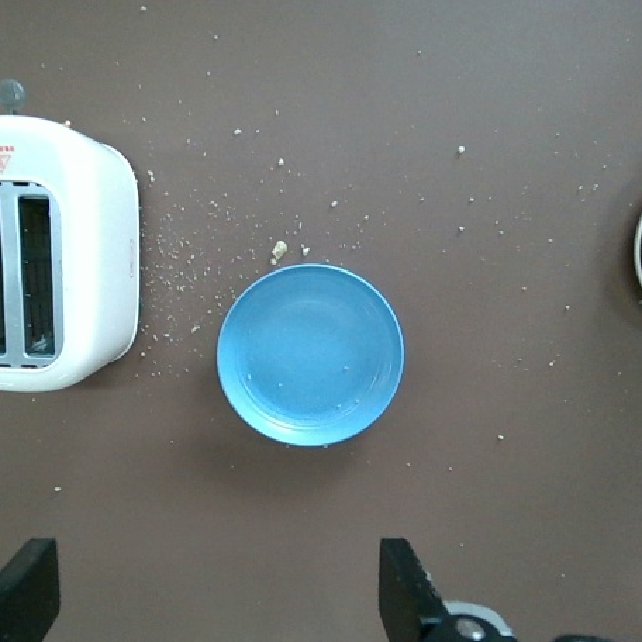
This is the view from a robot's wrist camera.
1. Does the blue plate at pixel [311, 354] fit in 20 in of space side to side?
Yes
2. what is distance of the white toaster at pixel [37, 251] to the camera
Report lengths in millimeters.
447
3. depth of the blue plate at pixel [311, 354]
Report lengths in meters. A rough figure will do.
0.59
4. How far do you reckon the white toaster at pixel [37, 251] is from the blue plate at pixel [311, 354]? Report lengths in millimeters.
294
